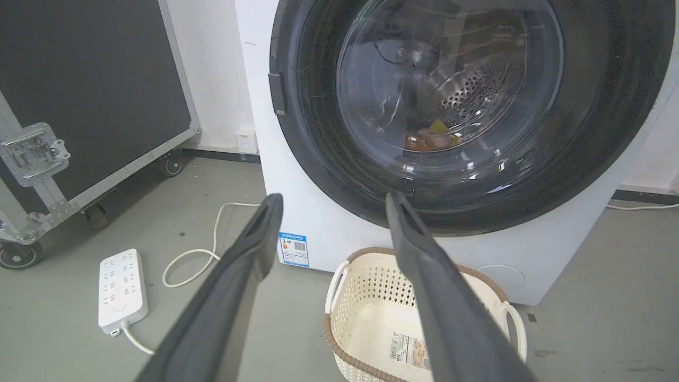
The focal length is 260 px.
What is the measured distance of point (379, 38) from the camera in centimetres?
37.6

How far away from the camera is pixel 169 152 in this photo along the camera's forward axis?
1.091 m

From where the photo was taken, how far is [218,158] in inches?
49.97

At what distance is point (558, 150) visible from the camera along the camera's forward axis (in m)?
0.346

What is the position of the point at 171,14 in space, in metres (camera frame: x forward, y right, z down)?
(0.941, -0.631, -0.649)

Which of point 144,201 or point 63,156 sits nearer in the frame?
point 63,156

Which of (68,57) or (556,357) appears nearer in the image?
(556,357)

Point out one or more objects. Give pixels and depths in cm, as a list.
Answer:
- black wheeled flight case (80, 106): 68.2 cm
- door (451, 90): 39.9 cm

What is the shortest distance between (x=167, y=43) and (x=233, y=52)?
0.246m

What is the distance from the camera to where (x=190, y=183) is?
3.558 feet

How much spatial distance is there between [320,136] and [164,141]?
0.878 m

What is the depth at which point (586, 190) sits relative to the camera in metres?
0.396

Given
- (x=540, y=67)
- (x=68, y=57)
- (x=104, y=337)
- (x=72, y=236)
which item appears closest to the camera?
(x=540, y=67)

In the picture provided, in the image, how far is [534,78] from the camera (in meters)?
0.352

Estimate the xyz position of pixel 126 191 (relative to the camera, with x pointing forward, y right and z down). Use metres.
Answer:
(1.047, -0.880, 0.023)

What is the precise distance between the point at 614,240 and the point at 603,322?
35.0 centimetres

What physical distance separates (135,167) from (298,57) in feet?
2.761

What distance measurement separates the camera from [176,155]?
1.135 m
